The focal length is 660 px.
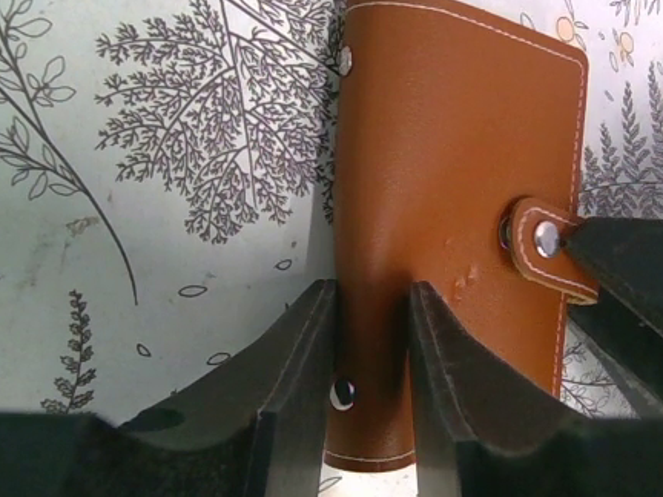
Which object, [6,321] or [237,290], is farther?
[237,290]

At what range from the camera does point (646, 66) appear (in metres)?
0.22

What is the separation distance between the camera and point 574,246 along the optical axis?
0.546ft

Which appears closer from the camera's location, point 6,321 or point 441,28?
point 6,321

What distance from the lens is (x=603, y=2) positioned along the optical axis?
20.8cm

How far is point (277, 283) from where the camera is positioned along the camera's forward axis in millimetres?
147

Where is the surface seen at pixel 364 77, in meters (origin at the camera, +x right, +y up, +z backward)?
(0.007, 0.038, -0.143)

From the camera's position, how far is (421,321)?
0.386 ft

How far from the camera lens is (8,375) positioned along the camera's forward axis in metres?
0.12

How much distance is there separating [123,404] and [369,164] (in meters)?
0.07

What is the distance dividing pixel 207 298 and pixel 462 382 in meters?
0.07

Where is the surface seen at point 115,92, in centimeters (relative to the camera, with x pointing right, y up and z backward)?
(-4.1, 3.0, -12.6)

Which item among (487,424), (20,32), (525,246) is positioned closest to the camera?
(487,424)

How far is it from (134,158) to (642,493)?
11.5 centimetres

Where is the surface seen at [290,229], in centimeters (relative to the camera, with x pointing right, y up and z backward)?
(-0.9, 0.4, -14.8)

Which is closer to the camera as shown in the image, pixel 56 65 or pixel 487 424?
pixel 487 424

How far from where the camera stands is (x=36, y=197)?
4.72 inches

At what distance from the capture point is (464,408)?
79mm

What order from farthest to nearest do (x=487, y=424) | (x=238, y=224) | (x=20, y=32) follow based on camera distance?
(x=238, y=224), (x=20, y=32), (x=487, y=424)

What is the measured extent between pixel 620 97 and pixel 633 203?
0.121 feet

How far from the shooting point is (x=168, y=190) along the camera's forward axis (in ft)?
0.44

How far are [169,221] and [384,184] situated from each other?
1.78 inches
